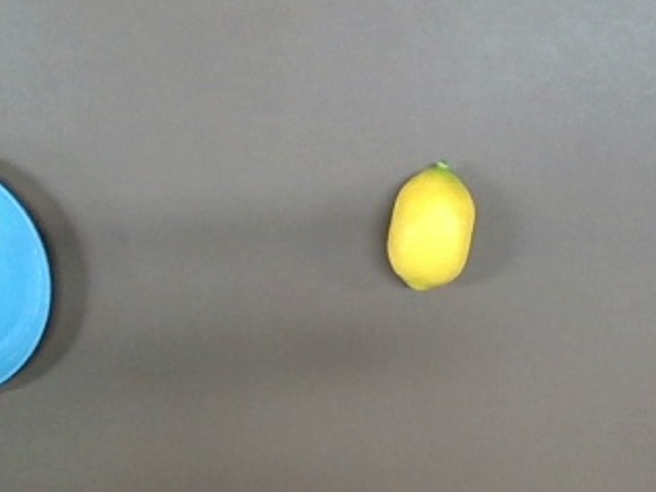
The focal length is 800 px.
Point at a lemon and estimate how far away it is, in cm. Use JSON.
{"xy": [430, 237], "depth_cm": 54.7}
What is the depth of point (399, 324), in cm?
62.2
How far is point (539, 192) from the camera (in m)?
0.60
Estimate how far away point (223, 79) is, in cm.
59.1
